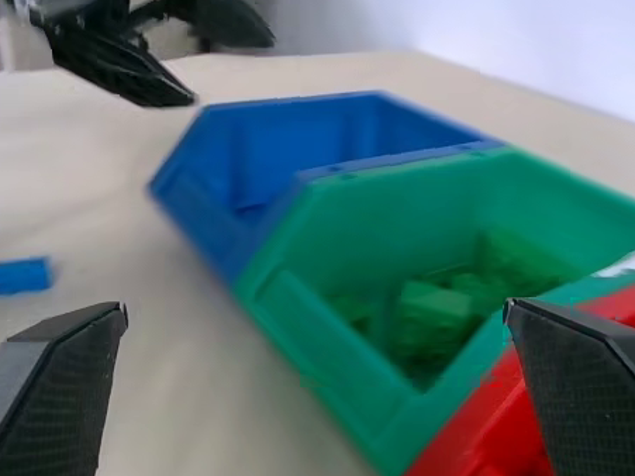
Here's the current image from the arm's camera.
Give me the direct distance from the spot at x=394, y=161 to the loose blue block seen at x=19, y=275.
0.203 m.
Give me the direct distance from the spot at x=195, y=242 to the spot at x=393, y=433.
0.152 m.
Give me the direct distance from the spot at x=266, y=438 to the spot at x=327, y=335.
0.048 m.
